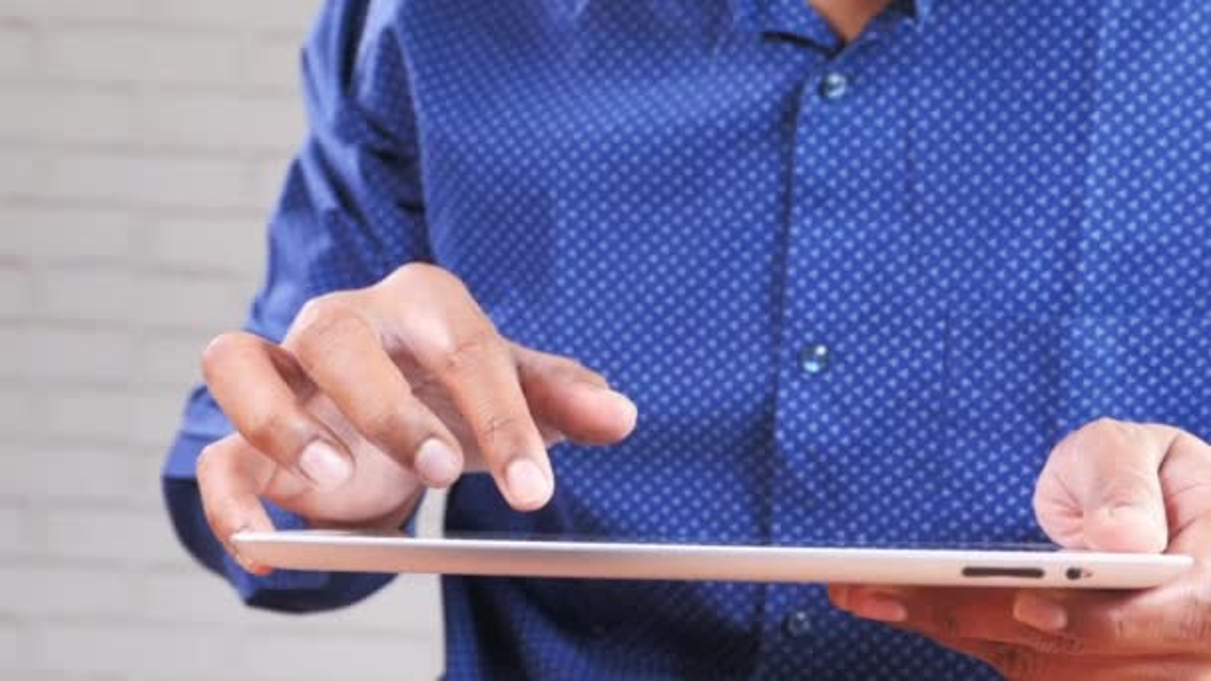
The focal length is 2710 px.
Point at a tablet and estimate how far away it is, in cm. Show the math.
Pixel: (712, 562)
Edges: (234, 538), (1182, 570)
Span in the image = √((1182 - 234)² + (570 - 538)²) = 949 px
Physical span ≈ 23.8 cm
Depth = focal length · physical span / span in the image = 2710 · 23.8 / 949 = 68.0 cm
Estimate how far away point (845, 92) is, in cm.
89.5
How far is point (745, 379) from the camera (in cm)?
92.1
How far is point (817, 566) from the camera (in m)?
0.68
